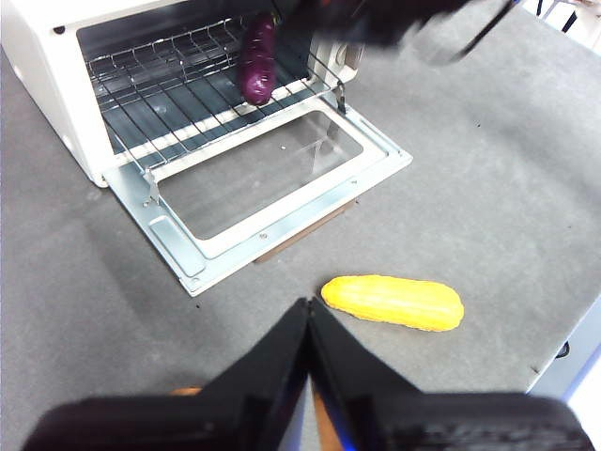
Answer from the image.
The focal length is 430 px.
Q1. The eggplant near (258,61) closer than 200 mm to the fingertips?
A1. no

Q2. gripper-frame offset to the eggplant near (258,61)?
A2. left: 56 mm, up: 76 mm, forward: 413 mm

